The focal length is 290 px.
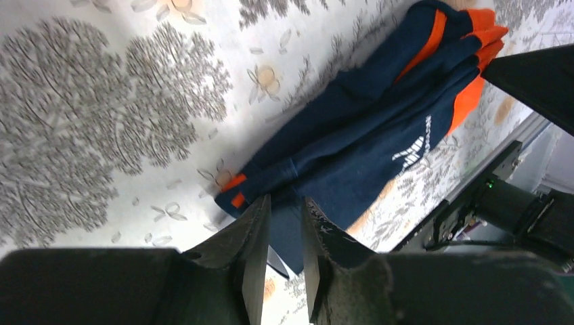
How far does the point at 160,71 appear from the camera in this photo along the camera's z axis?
4.90 inches

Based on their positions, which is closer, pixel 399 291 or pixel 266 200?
pixel 399 291

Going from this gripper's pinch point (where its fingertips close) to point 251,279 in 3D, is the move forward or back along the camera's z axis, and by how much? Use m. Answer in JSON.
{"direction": "back", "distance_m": 0.070}

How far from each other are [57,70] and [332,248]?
115mm

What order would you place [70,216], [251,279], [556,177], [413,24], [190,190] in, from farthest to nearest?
[556,177] > [413,24] > [190,190] > [70,216] > [251,279]

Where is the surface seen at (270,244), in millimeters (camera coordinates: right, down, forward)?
(-10, 45, 166)

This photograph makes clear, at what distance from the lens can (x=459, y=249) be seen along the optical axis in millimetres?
464

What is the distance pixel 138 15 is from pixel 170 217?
98mm

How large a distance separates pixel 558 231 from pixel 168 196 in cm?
41.7

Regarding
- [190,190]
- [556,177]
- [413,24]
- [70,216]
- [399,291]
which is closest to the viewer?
[399,291]

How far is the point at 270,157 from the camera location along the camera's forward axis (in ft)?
0.543

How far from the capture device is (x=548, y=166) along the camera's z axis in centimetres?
63.7

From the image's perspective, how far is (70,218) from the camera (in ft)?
0.423

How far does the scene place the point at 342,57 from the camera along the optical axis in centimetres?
17.8

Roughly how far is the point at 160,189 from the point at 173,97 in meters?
0.048

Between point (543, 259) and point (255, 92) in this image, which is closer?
point (255, 92)

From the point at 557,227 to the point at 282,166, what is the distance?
365 millimetres

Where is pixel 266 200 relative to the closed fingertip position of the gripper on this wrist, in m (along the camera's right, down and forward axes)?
(-0.008, -0.002, -0.014)

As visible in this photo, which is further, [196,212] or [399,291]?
[196,212]

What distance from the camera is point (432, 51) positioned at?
0.602 ft

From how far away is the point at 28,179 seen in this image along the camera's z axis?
0.114m

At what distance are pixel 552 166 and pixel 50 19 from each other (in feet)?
2.801

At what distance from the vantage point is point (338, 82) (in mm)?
169

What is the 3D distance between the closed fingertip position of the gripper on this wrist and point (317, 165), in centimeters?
3.3

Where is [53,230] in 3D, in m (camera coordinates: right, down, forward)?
(-0.104, 0.029, 0.127)

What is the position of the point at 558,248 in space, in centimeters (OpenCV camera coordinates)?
(30.3, 9.4, 32.4)

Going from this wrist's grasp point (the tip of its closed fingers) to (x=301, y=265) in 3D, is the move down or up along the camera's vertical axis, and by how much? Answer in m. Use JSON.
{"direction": "down", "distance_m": 0.043}
